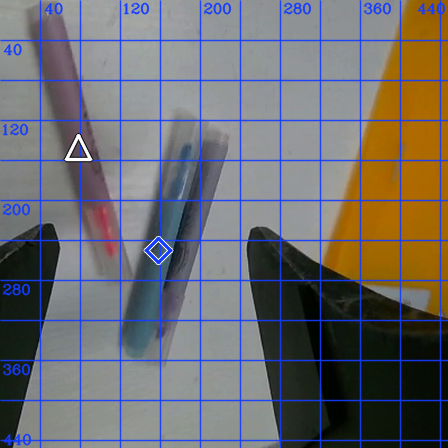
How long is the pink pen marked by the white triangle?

close to 4.9in

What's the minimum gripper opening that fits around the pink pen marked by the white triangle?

Around 0.5in across.

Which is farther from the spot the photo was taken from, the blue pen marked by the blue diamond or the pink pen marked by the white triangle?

The blue pen is further away.

